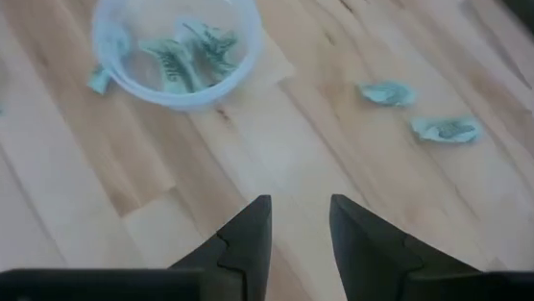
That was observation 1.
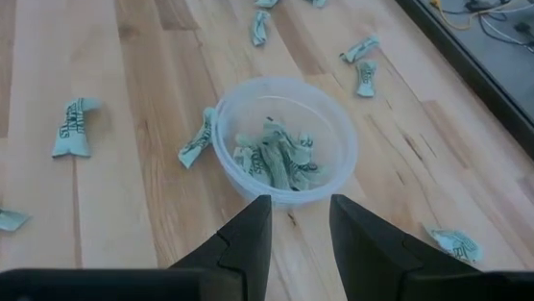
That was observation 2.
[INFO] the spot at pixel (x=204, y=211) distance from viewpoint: 23.3 centimetres
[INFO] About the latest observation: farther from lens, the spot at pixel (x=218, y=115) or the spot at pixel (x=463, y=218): the spot at pixel (x=463, y=218)
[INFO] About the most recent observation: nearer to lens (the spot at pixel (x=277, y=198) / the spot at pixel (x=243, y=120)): the spot at pixel (x=277, y=198)
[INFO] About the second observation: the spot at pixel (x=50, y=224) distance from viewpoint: 20.6 centimetres
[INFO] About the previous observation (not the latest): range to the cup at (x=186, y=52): 23.7 centimetres
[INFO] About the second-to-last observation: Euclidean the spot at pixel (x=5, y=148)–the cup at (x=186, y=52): 14.6 centimetres
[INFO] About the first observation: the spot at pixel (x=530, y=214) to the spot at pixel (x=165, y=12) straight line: 34.8 centimetres
